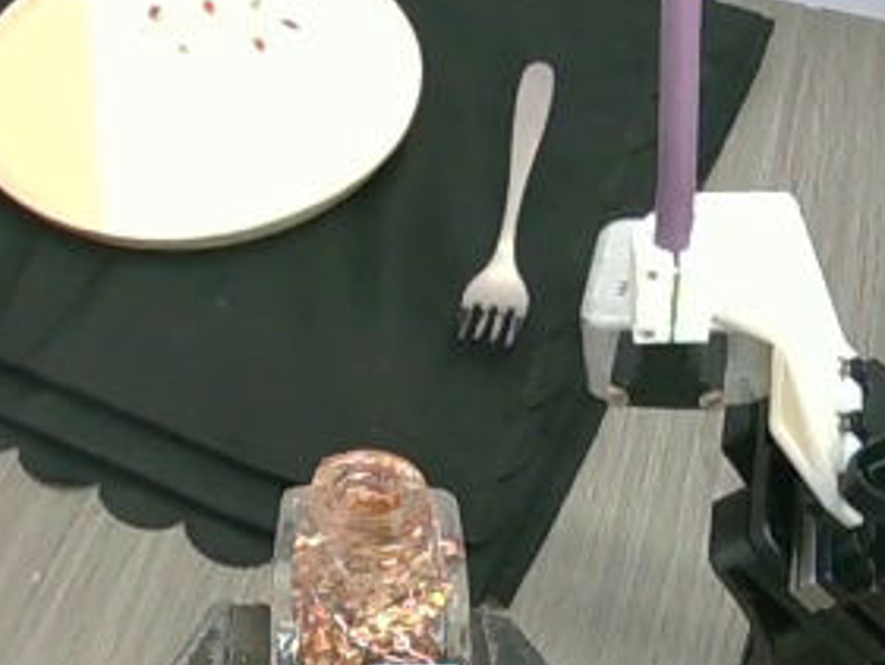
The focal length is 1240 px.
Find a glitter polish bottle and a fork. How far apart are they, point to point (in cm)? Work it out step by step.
Glitter polish bottle: at (373, 553), depth ~ 11.6 cm
Fork: at (499, 294), depth ~ 50.3 cm
Difference in the image plane ~ 9.5 cm
Depth difference = 50.3 - 11.6 = 38.7 cm
Distance = sqrt(difference in the image plane**2 + depth difference**2) = sqrt(9.5**2 + 38.7**2) = 39.8 cm
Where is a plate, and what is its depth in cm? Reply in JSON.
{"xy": [184, 89], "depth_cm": 57.0}
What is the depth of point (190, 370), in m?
0.483
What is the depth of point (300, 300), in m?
0.505
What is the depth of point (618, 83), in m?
0.577
